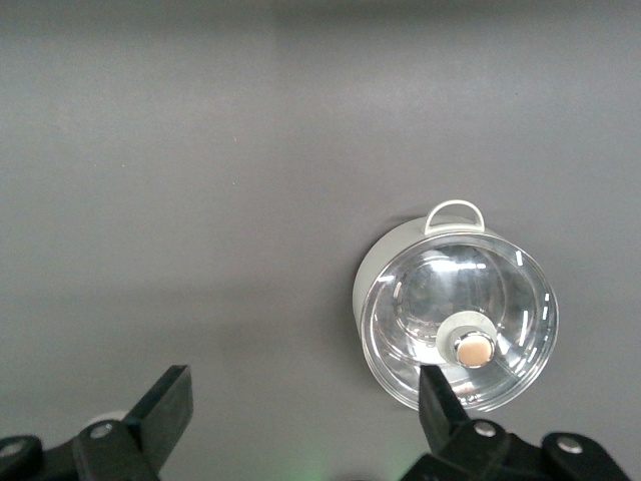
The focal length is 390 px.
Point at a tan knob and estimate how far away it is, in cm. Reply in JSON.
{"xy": [475, 346], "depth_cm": 41.8}
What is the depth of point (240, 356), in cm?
62.9
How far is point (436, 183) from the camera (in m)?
0.567
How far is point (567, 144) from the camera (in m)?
0.553
